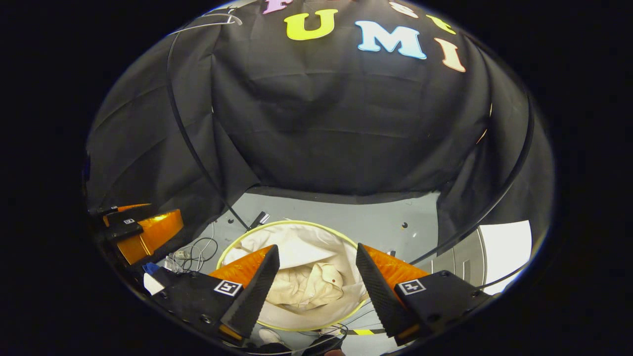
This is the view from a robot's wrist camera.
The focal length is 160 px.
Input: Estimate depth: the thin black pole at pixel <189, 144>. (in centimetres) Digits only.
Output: 38.4
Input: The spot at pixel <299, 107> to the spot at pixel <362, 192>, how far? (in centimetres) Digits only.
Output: 69.0
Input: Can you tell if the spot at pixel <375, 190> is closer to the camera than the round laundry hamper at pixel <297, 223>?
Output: no
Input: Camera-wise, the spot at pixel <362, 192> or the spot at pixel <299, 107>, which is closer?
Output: spot at pixel <299, 107>
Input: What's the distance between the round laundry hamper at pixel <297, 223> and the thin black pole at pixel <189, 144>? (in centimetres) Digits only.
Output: 46.0
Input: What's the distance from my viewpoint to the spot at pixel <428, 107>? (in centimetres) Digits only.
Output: 55.3
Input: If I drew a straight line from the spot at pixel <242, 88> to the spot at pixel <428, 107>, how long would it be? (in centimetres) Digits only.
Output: 95.6
